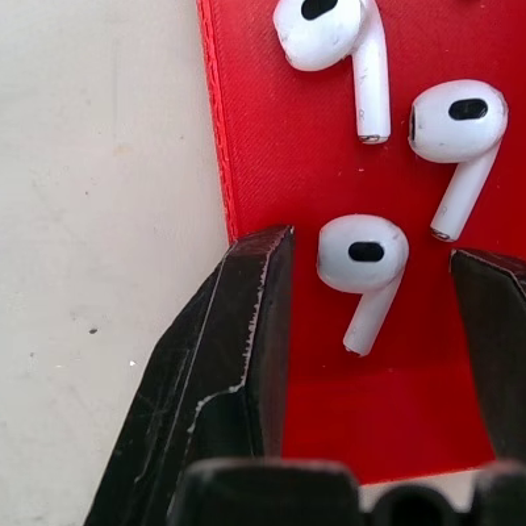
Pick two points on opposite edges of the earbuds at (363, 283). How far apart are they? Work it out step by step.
Actual size ≈ 1.7 cm
Edges: (318, 270), (396, 293)
Apparent size = √((396 − 318)² + (293 − 270)²) = 81 px
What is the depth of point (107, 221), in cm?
10.2
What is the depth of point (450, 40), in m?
0.10
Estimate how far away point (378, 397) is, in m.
0.10
